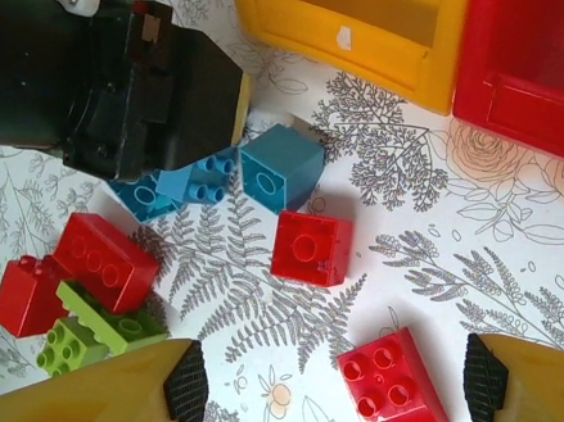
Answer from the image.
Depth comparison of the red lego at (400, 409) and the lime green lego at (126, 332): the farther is the lime green lego.
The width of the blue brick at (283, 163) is 42 millimetres.
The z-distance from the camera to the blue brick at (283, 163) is 243 millimetres.
